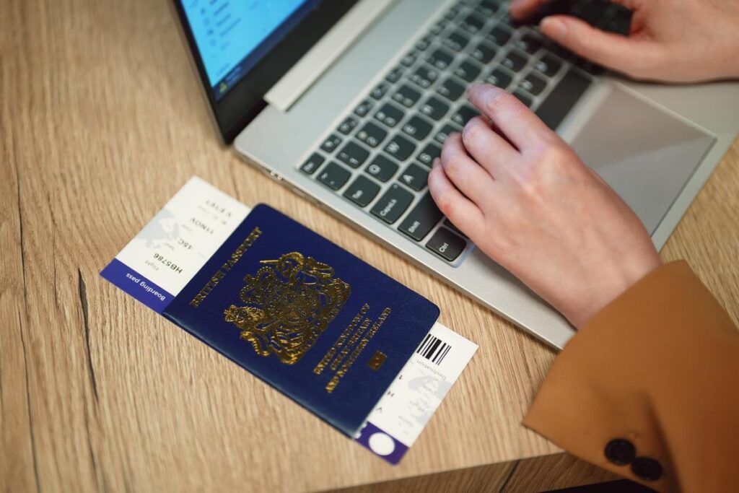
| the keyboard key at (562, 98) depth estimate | 68.1 centimetres |
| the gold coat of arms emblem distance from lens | 59.6 centimetres |
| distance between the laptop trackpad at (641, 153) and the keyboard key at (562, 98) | 6.3 centimetres |
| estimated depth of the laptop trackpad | 66.1 centimetres |
